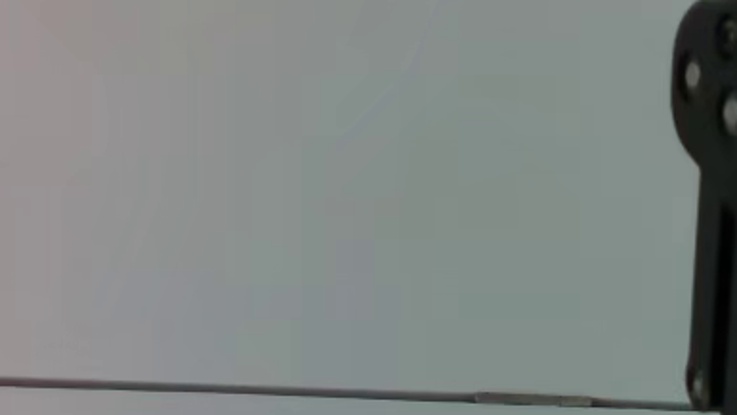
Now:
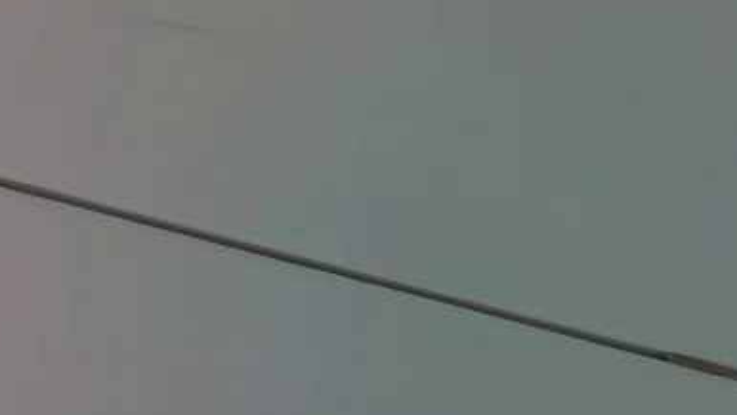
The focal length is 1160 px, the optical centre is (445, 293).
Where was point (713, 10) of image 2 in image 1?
[445, 46]
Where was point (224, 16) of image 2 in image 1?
out of view
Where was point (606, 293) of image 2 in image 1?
[400, 348]
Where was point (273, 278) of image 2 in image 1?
[53, 409]
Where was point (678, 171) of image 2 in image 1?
[446, 211]
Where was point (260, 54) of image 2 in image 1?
out of view
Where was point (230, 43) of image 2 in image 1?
out of view
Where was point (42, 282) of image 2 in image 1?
out of view
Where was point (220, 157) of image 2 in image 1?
out of view
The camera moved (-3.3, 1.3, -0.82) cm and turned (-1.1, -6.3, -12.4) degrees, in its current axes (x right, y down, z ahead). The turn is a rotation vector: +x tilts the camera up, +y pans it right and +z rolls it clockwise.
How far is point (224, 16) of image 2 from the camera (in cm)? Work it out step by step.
Same point in image 1: out of view, so can't triangulate
Estimated depth ≈ 46.1 cm
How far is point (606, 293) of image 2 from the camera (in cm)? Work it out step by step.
Same point in image 1: (400, 348)
Lens distortion: small
With the camera's turn undone = (400, 348) rotated by (1.1, 6.3, 12.4) degrees = (518, 329)
Parallax in x = 518 - 606 = -88 px
Pixels from centre = 518 - 445 = 73 px
Depth = (focal length × move right - pixels from centre × move ahead) / parallax = (1160 × (-3.3) - 73 × (-0.82)) / (-88) = (-3828 - (-59.86)) / (-88) = -3768.14 / (-88) = 42.8 cm
